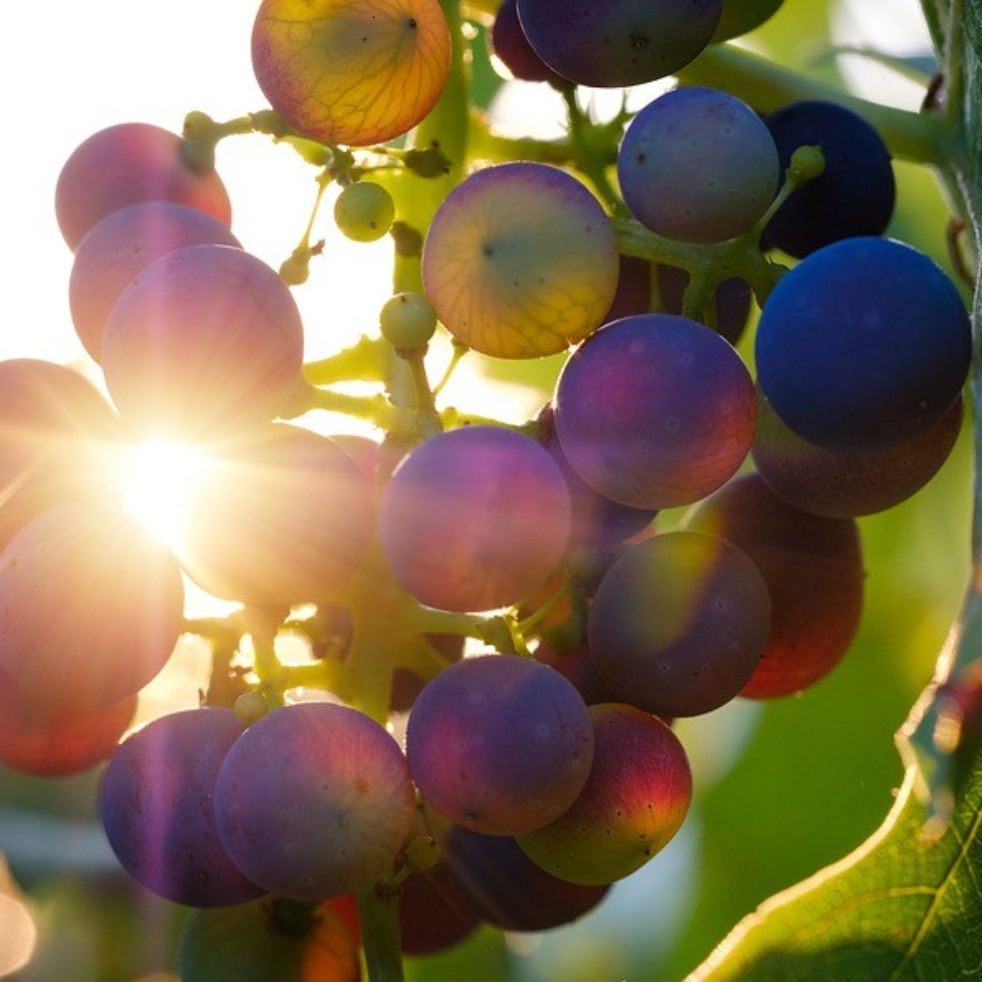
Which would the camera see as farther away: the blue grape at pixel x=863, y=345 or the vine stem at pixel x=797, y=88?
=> The vine stem.
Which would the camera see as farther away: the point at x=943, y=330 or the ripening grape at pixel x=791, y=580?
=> The ripening grape at pixel x=791, y=580.
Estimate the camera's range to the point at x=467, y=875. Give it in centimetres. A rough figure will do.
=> ~18cm.
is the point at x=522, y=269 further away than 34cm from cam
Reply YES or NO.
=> NO.
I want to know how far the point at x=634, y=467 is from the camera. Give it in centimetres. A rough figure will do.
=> ~16cm.
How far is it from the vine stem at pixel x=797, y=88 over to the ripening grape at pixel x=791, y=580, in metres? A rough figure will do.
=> ~0.04m.
